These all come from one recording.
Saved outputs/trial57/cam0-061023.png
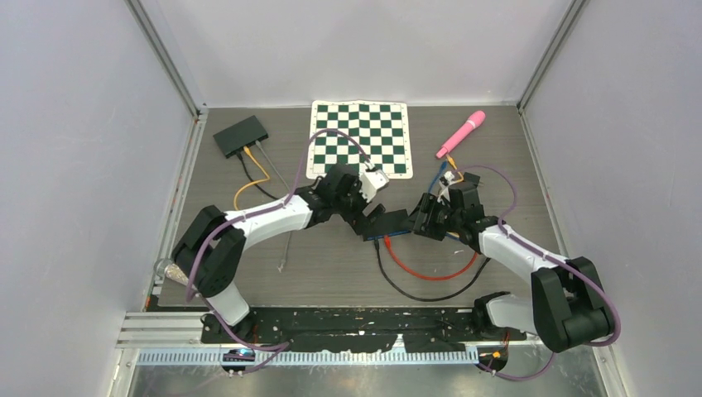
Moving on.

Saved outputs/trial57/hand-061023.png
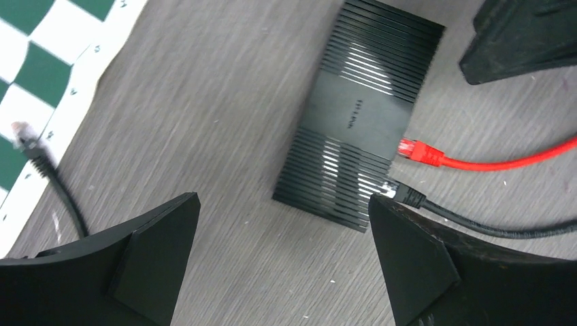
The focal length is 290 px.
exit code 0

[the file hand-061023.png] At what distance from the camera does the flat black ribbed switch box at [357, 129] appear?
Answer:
186 mm
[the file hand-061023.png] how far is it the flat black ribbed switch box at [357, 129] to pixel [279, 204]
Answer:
79 mm
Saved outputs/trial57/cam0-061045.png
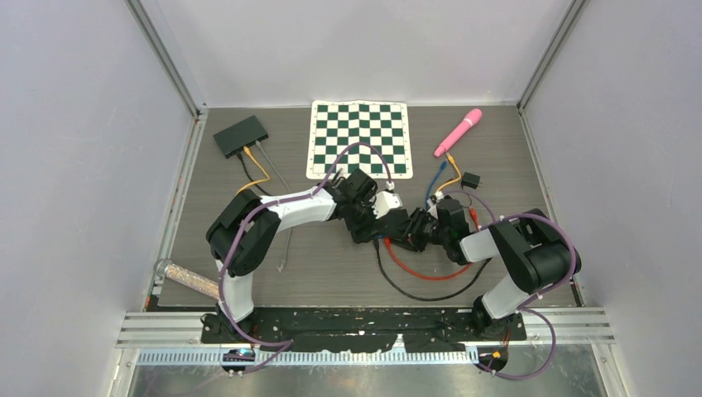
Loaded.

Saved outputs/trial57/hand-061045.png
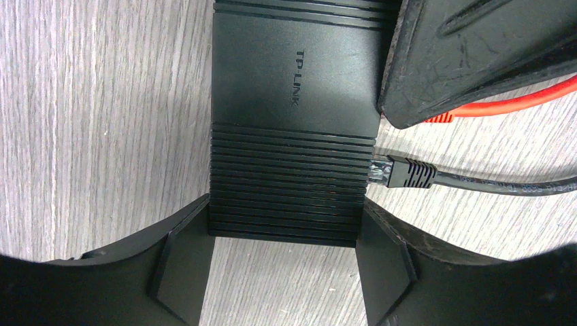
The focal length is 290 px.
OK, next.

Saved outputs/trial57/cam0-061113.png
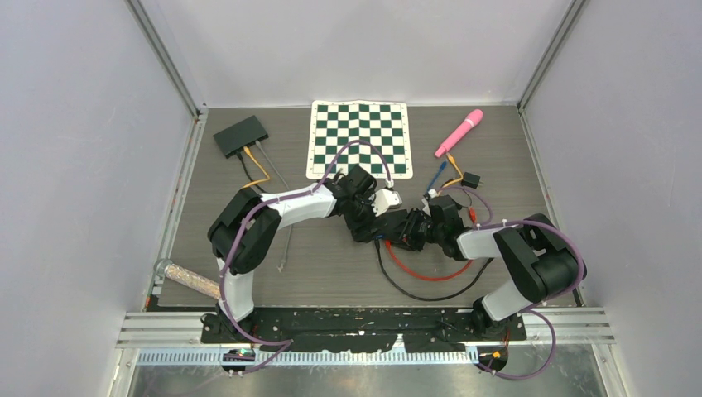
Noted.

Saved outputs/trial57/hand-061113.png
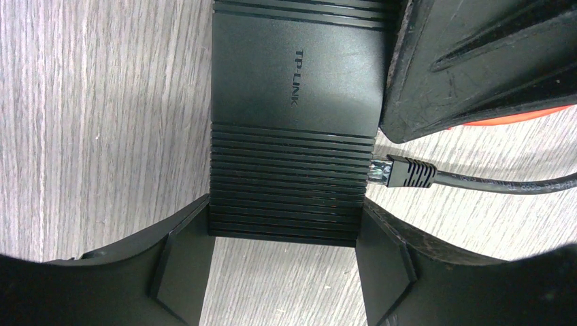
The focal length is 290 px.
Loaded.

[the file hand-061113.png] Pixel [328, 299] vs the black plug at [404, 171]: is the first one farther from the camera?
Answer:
Yes
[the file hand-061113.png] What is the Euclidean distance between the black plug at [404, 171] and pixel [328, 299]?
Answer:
96 mm
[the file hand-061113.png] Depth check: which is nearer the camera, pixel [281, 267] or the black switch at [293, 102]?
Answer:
The black switch at [293, 102]
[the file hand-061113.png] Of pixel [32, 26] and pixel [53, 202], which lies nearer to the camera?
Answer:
Pixel [32, 26]
